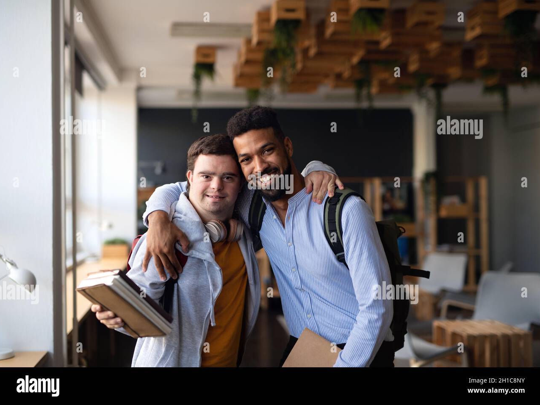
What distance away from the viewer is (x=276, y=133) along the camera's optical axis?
1914 mm

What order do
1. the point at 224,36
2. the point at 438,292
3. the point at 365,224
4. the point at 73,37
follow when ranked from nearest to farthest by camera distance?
the point at 365,224 → the point at 73,37 → the point at 224,36 → the point at 438,292

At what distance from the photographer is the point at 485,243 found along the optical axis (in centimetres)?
884

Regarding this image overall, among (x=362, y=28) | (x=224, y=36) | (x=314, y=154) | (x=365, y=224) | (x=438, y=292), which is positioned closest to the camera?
(x=365, y=224)

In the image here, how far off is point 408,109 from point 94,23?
238 inches

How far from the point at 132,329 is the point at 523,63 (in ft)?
17.6

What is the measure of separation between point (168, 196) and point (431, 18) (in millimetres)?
3783

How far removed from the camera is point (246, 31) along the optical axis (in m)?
5.82

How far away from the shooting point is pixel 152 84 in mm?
7811

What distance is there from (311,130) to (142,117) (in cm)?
291

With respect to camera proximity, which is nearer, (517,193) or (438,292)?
(438,292)

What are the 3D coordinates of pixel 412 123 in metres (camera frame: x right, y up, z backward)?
(2.61, 1.44, -9.64)

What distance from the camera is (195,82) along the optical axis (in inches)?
260

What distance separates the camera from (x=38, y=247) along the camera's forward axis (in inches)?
108

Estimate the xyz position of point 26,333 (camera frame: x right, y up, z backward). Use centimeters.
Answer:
(-126, -68, -273)

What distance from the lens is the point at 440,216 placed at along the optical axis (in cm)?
864

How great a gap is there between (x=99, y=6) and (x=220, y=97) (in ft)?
11.8

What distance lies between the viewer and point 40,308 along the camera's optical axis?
2738mm

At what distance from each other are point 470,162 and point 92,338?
8122mm

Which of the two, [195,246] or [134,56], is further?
[134,56]

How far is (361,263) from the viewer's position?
5.82ft

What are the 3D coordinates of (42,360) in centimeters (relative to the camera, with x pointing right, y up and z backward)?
(-115, -80, -267)

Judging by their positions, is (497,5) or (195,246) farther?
(497,5)
